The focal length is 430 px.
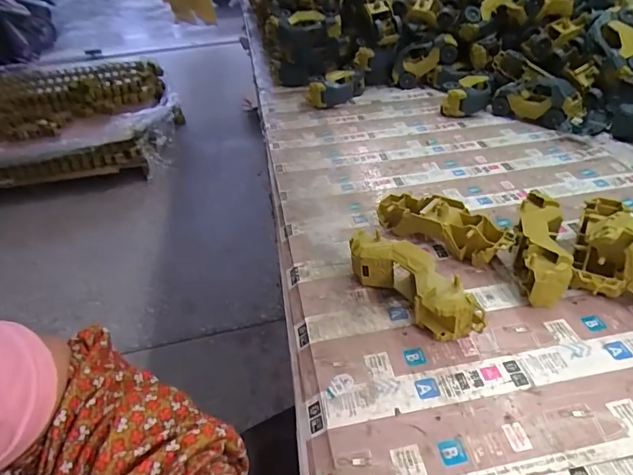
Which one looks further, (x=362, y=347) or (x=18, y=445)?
(x=362, y=347)

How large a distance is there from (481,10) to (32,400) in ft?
3.627

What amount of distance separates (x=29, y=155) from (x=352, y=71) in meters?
2.056

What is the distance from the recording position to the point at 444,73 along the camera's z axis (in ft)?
3.469

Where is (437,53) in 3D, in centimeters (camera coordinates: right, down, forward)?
(30.1, -45.4, 104.7)

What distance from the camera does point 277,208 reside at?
0.693 meters

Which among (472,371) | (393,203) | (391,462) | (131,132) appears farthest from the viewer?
(131,132)

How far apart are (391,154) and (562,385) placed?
526 millimetres

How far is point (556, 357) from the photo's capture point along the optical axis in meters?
0.398

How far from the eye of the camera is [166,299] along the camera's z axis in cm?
169.1

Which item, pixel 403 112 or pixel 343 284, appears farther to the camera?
pixel 403 112

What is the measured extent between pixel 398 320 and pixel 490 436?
5.80 inches

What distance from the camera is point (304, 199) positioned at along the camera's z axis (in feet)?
2.267

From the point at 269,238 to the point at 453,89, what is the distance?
3.722ft

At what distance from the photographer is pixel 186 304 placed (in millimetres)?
1642

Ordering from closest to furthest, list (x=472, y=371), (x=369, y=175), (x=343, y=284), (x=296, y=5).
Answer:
(x=472, y=371) < (x=343, y=284) < (x=369, y=175) < (x=296, y=5)

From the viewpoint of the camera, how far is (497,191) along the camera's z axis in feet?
2.156

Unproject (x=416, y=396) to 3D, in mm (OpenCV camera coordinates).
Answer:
(91, 144, 384)

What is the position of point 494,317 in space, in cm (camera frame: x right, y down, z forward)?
(18.9, 8.5, 44.7)

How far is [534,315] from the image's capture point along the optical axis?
44.6 cm

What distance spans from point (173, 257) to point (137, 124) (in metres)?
1.026

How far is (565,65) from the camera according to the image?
2.816 feet

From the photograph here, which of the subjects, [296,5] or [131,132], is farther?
[131,132]
